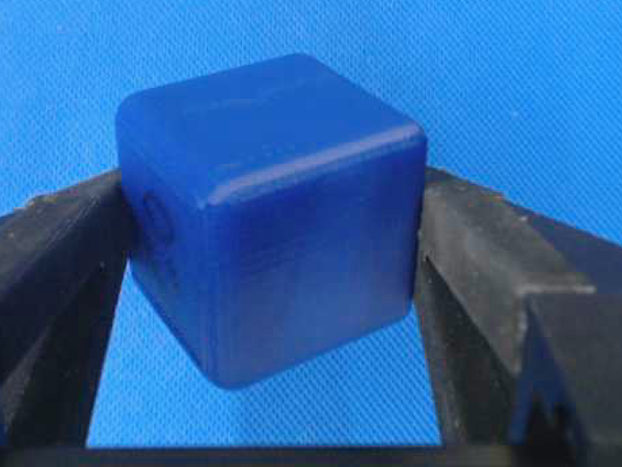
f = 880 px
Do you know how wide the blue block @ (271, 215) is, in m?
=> 0.049 m
